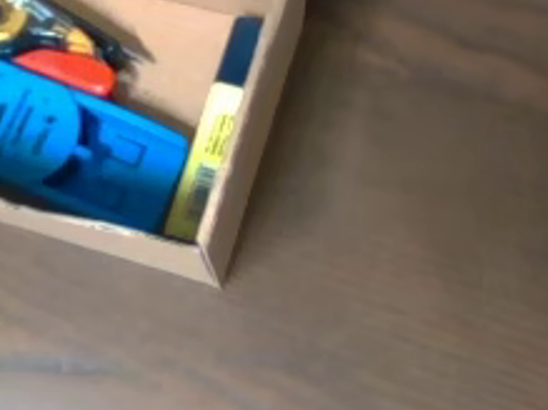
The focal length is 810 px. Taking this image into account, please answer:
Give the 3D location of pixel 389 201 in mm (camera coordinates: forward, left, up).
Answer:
(389, -52, 1)

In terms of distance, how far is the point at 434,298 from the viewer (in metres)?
0.38

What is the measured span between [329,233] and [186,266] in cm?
8.5

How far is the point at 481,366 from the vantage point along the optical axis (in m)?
0.37

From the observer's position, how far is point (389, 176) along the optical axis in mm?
392

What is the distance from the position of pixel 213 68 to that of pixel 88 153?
7.7cm

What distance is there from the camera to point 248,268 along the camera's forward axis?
0.38 m

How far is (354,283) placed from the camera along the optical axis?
37.9 centimetres

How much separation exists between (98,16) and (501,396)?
0.26 metres

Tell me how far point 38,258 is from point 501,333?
0.706 ft

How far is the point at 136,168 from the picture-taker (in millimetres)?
378

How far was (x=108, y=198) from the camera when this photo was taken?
37.4cm

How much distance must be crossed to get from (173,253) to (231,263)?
8.3 cm

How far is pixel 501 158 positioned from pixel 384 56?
73 millimetres

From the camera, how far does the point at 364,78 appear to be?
403mm

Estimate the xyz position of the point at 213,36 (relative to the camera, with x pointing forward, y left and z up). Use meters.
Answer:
(0.403, 0.030, 0.081)

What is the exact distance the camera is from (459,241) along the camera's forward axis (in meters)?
0.39

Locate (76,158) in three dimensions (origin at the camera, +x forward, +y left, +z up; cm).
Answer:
(36.8, 9.1, 2.1)
